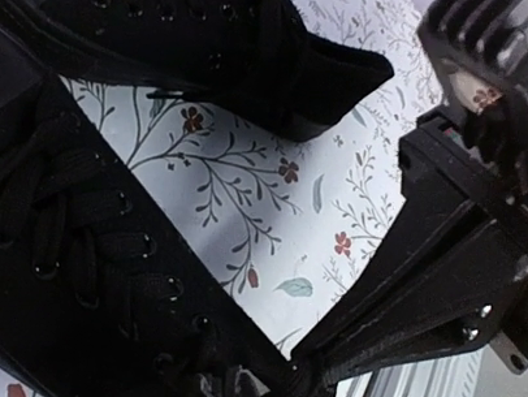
Question: Swiping the shoe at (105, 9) toward the gripper: left or right, from the camera's view?
Answer: right

Question: With respect to the shoe, does a rightward slide of the gripper in the camera image move it away from it or toward it?
Answer: away from it

